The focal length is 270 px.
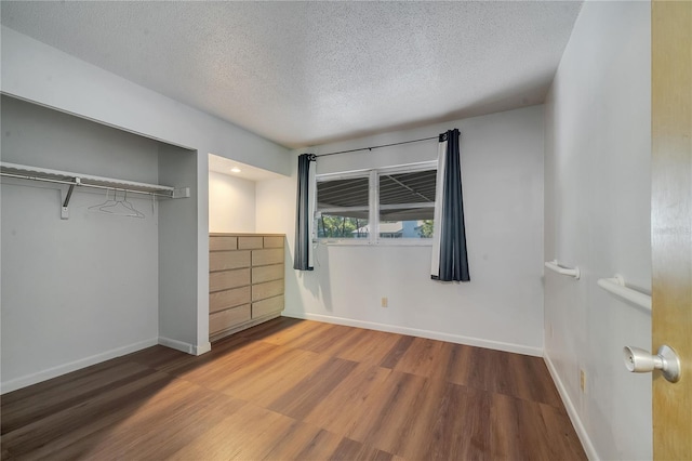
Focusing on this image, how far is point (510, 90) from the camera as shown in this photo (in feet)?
7.90

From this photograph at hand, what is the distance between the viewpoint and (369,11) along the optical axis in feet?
5.07

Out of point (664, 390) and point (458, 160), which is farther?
point (458, 160)

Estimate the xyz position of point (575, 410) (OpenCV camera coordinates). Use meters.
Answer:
(1.39, 1.09, 1.66)

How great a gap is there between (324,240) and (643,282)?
3168 millimetres

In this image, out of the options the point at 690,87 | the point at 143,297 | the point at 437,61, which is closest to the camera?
the point at 690,87

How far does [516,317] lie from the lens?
2.74 m

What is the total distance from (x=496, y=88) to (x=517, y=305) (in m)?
2.05

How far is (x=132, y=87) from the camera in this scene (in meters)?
2.28

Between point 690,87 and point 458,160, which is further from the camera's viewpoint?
point 458,160

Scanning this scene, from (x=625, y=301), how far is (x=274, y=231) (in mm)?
3740

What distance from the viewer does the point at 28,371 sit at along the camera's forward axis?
2143 mm

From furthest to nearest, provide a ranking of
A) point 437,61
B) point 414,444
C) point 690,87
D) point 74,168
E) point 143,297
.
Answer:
point 143,297 → point 74,168 → point 437,61 → point 414,444 → point 690,87

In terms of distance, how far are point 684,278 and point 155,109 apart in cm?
321

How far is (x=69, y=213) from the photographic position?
7.87 ft

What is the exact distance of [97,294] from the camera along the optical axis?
101 inches

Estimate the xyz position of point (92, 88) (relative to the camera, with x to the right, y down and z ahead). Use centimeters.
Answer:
(-189, -106, 205)

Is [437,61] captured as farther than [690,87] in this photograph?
Yes

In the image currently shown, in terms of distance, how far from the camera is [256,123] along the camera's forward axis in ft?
10.2

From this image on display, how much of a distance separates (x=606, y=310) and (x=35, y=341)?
149 inches

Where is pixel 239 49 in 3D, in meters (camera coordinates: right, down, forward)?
(-0.72, -1.22, 1.85)

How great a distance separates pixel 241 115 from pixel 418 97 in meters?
1.80

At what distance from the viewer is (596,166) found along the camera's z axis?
133 centimetres
